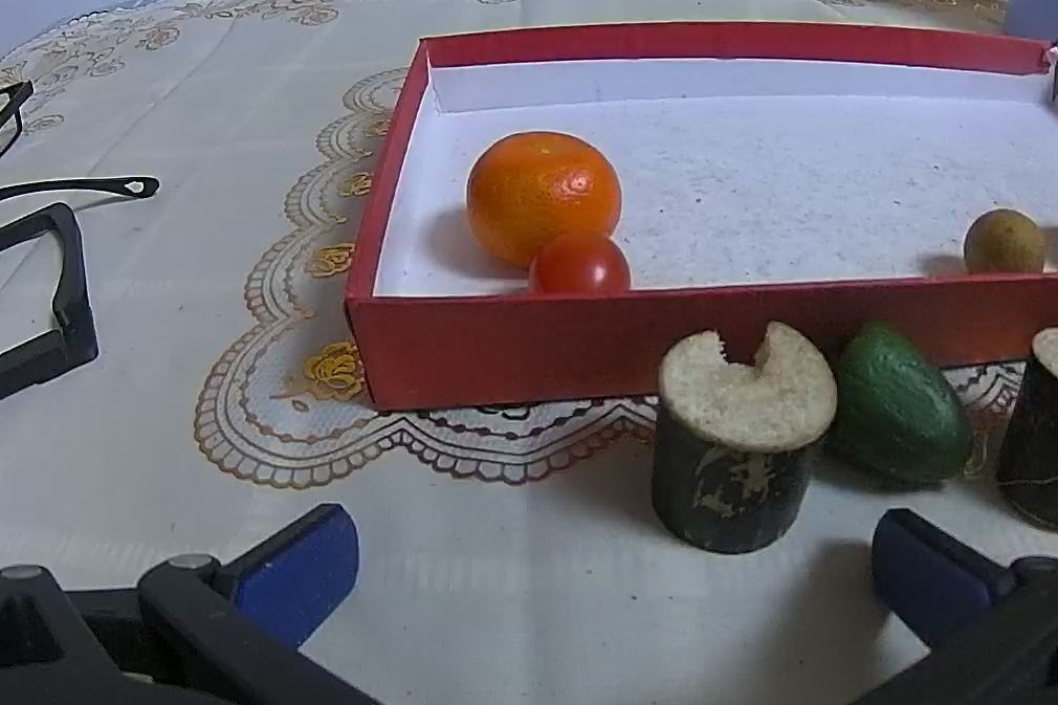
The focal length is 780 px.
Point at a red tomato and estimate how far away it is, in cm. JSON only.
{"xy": [580, 269], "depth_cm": 18.7}
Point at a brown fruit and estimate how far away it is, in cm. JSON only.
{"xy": [1006, 240], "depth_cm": 20.5}
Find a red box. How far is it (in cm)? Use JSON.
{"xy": [847, 327], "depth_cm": 17.4}
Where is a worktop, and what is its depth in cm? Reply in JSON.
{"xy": [146, 505], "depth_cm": 15.3}
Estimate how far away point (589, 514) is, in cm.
15.8
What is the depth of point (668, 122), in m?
0.304
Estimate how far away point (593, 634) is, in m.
0.135
